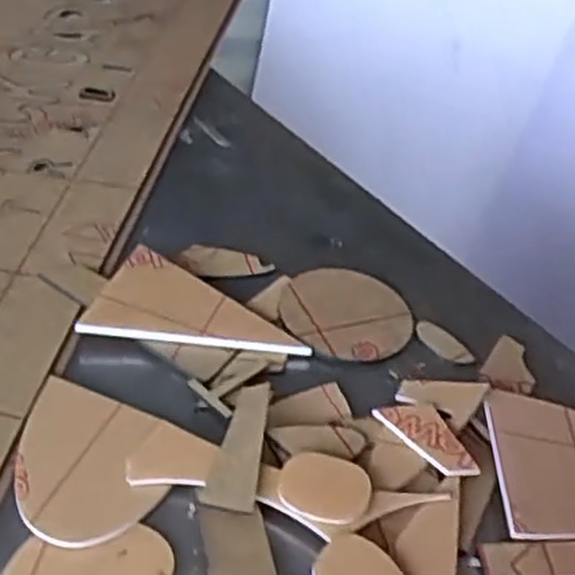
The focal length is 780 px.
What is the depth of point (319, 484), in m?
0.328
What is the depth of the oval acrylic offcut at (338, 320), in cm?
42.3
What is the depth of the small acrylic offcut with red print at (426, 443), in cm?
35.2
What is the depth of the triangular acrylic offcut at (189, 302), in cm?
42.1
